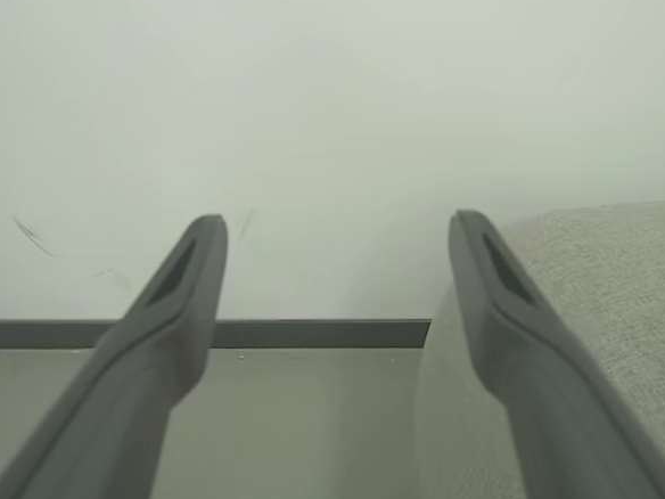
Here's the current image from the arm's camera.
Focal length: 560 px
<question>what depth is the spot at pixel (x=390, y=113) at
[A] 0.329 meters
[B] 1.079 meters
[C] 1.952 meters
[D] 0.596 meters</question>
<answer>[D]</answer>
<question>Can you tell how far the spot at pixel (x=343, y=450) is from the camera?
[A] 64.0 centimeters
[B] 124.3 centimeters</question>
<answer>[A]</answer>
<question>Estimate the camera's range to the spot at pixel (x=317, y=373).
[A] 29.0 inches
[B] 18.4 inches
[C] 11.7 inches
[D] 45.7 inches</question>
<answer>[A]</answer>
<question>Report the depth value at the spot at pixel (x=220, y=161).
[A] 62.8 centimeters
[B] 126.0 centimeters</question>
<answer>[A]</answer>
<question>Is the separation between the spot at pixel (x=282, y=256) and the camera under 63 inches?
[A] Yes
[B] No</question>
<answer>[A]</answer>
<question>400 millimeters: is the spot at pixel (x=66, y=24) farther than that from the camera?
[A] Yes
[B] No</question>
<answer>[A]</answer>
